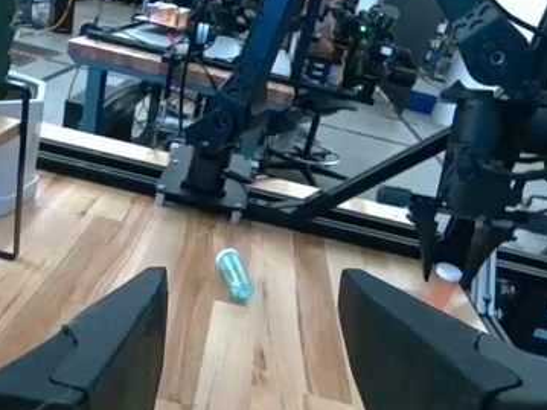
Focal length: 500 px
[INFO] dist point column 293, row 93 to the upright medicine bottle located at column 444, row 284: 110 cm.
[INFO] dist point column 334, row 48 to point column 371, row 148: 221 cm.
[INFO] dist point column 220, row 169 to point column 268, row 314: 24 cm.
[INFO] dist point column 221, row 323 to point column 139, row 156: 39 cm.
[INFO] the upright medicine bottle located at column 444, row 284 camera depth: 61 cm.
[INFO] point column 371, row 148 depth: 390 cm.
[INFO] measured depth of point column 220, row 169: 67 cm.
